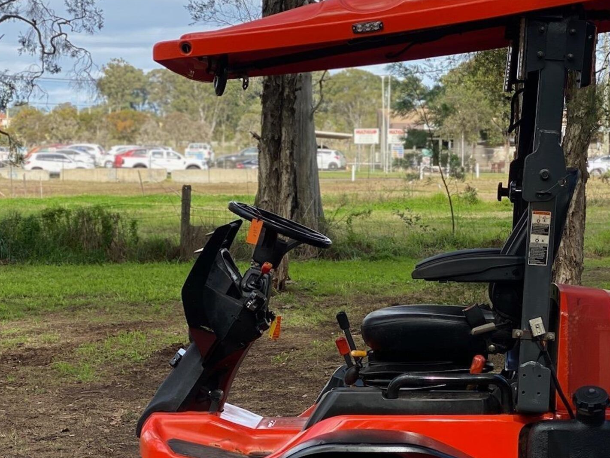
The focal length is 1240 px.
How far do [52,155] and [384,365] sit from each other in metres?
72.2

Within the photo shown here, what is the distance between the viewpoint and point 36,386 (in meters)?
10.8

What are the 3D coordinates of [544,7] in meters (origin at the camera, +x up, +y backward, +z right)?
(0.81, -4.59, 0.88)

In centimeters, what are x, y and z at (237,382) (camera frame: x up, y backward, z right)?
(-135, -1095, -59)

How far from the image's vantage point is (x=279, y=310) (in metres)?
15.7

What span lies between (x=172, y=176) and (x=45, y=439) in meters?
56.3

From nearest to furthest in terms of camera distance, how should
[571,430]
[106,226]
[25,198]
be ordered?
1. [571,430]
2. [106,226]
3. [25,198]

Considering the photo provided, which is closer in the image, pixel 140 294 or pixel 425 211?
pixel 140 294

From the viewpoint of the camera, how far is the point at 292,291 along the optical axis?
57.9ft

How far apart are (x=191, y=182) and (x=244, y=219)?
56.1m

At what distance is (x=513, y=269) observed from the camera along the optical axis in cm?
463

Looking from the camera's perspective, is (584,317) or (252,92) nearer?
(584,317)

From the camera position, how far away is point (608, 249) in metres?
23.7

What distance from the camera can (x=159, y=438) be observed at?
5.01 m

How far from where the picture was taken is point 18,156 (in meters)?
31.8

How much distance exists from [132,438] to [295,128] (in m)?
10.5

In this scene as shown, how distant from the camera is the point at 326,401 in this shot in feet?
16.0

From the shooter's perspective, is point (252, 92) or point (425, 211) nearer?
point (425, 211)

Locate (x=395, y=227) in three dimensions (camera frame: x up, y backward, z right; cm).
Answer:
(2, -2853, 208)

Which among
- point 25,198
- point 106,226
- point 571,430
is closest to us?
point 571,430

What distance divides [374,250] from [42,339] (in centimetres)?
1112

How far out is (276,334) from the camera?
16.9ft

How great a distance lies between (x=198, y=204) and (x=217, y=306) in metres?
35.6
